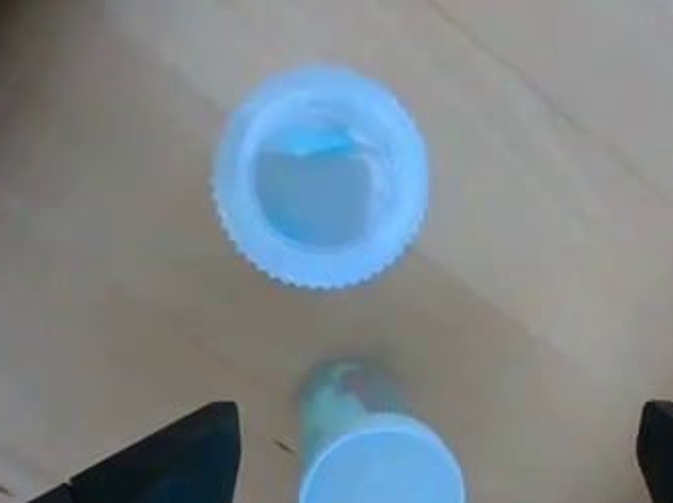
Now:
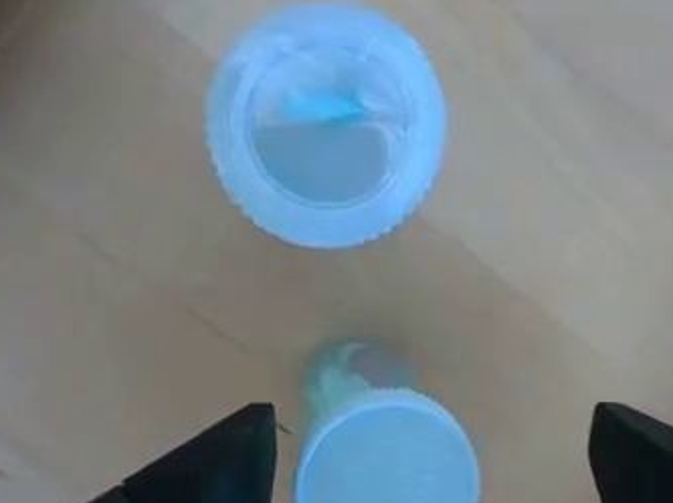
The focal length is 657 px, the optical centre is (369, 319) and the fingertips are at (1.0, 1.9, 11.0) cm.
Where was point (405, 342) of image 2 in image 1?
[393, 363]
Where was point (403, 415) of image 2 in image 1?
[395, 439]
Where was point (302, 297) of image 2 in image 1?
[297, 324]
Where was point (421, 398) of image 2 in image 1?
[411, 422]
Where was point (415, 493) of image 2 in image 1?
out of view
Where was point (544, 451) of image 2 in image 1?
[528, 463]
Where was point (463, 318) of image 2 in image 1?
[449, 339]
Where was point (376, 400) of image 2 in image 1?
[372, 426]
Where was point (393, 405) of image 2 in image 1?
[386, 430]
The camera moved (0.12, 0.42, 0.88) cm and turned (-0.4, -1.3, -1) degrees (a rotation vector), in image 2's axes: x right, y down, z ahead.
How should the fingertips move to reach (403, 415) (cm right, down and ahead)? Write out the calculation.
Same point in image 1: (395, 439)
Lens distortion: small
Without the rotation = (395, 439) rotated by (0.4, 1.3, 1) degrees = (408, 435)
Shift in y = 435 - 415 = 20 px
Pixels from centre = 435 - 319 = 116 px
Depth = (focal length * move down - pixels from centre * move ahead) / shift = (657 * 0.42 - 116 * 0.88) / 20 = (275.94 - 102.08) / 20 = 173.86 / 20 = 8.7 cm
Right of the camera = (x - centre x) * depth / focal length = (403 - 369) * 8.7 / 657 = 0.5 cm
Down from the camera = (y - centre y) * depth / focal length = (415 - 319) * 8.7 / 657 = 1.3 cm
From the fingertips = (right, down, depth) - fingertips = (0.5, 1.3, 8.7) - (1.0, 1.9, 11.0) = (-0.5, -0.6, -2.3) cm
Would the fingertips close on that exact spot? maybe
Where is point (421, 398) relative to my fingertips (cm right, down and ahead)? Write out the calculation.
Same point in image 1: (411, 422)
Lens distortion: small
Without the rotation = (411, 422) rotated by (0.4, 1.3, 1) degrees = (424, 418)
Shift in y = 418 - 398 = 20 px
Pixels from centre = 418 - 319 = 99 px
Depth = (focal length * move down - pixels from centre * move ahead) / shift = (657 * 0.42 - 99 * 0.88) / 20 = (275.94 - 87.12) / 20 = 188.82 / 20 = 9.4 cm
Right of the camera = (x - centre x) * depth / focal length = (421 - 369) * 9.4 / 657 = 0.7 cm
Down from the camera = (y - centre y) * depth / focal length = (398 - 319) * 9.4 / 657 = 1.1 cm
From the fingertips = (right, down, depth) - fingertips = (0.7, 1.1, 9.4) - (1.0, 1.9, 11.0) = (-0.3, -0.8, -1.6) cm
Would the fingertips close on that exact spot? maybe
